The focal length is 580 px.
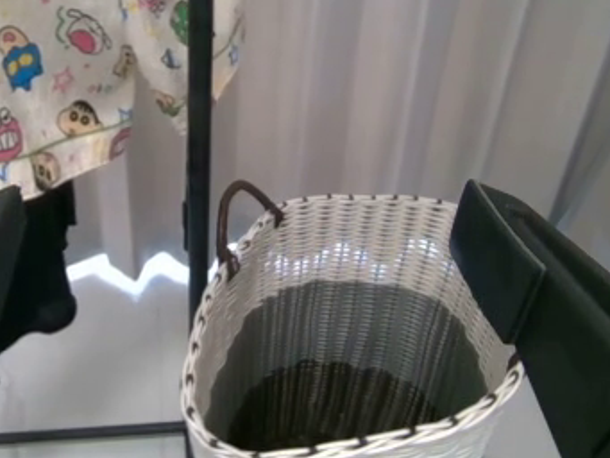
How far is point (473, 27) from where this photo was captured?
140.6cm

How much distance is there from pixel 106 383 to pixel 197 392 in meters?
0.576

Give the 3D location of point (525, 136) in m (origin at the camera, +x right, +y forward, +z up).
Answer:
(0.537, 1.558, 0.231)

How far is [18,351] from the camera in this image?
1.089 m

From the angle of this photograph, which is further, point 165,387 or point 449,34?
point 449,34

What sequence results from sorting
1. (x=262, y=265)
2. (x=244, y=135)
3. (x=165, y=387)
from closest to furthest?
(x=262, y=265)
(x=165, y=387)
(x=244, y=135)

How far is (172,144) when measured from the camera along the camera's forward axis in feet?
3.917

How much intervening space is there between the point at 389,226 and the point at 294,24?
23.30 inches

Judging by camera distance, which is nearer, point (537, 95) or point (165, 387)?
point (165, 387)

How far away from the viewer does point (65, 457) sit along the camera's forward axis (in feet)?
3.054

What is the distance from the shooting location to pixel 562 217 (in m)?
1.490

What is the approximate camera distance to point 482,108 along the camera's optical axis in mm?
1524

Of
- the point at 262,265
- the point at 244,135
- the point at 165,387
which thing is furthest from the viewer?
the point at 244,135

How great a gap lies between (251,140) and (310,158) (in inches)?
7.06

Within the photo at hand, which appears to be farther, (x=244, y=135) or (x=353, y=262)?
(x=244, y=135)

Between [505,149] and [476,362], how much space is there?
89.8cm

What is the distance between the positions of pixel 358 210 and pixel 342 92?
0.607m

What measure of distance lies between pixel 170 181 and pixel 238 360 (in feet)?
1.827

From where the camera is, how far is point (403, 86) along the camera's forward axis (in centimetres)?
144.2

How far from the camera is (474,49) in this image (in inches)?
56.79

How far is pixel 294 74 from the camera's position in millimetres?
1336

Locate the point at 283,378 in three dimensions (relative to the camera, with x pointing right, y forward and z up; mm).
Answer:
(-39, 984, -249)

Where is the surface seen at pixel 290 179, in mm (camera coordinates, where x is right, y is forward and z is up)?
(-41, 1492, 125)
